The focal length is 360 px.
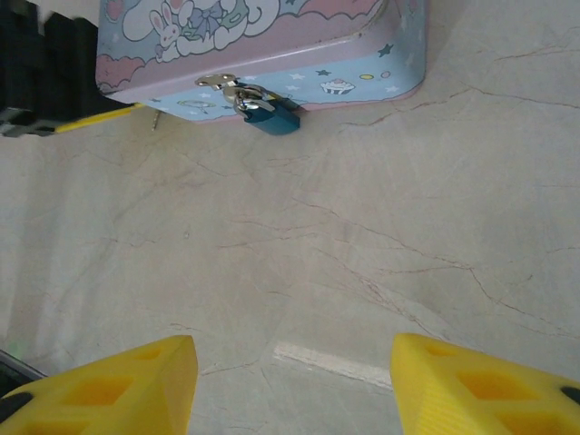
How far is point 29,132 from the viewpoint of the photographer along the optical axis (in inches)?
8.70

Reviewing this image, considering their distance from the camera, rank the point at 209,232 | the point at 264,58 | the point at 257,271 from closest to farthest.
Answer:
the point at 264,58 < the point at 257,271 < the point at 209,232

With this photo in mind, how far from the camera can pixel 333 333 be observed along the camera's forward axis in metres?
0.203

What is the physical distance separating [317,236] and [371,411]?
0.325 feet

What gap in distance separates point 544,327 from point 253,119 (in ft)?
0.570

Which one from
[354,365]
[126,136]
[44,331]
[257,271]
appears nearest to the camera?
[354,365]

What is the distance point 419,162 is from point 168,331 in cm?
21.9

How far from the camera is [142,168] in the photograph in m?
0.298

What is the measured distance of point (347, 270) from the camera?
20.0 cm

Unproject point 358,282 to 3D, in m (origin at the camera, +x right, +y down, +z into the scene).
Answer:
(0.038, 0.036, 0.196)

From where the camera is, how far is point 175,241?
0.898 feet

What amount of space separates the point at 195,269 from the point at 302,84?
0.507ft

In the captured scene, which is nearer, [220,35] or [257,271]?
[220,35]

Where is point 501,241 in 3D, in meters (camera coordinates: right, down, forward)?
(0.096, 0.011, 0.162)

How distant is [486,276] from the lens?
16.5 cm

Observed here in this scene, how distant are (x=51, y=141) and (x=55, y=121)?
0.711 feet

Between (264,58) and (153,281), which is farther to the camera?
(153,281)

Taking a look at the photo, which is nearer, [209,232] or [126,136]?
[209,232]

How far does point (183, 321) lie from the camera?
0.870ft

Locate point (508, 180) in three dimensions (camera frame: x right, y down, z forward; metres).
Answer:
(0.099, -0.017, 0.162)

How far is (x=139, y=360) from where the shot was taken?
0.076m

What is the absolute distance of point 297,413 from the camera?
0.697 feet
